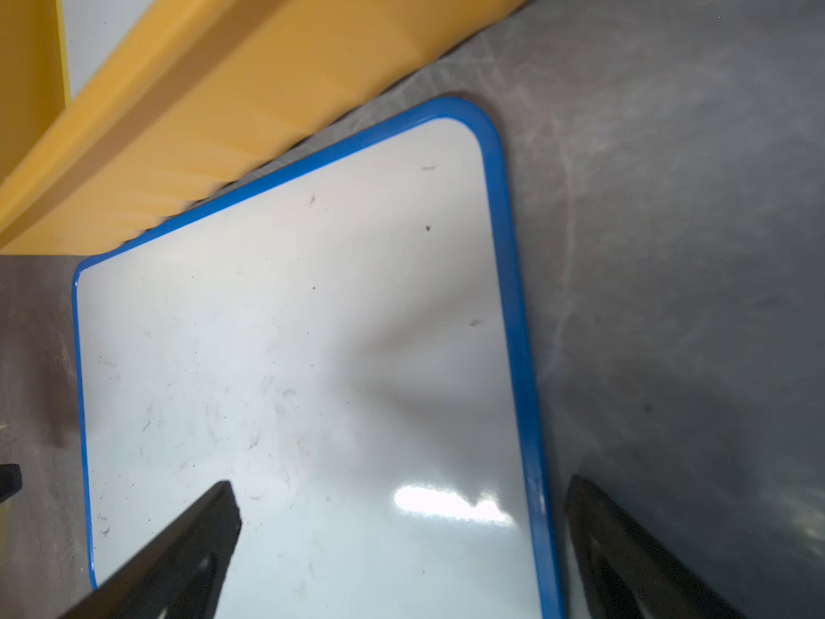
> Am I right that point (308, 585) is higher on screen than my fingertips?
No.
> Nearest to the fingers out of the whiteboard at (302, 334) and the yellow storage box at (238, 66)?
The whiteboard.
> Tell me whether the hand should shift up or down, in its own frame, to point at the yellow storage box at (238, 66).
Up.
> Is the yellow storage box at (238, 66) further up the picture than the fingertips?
Yes.
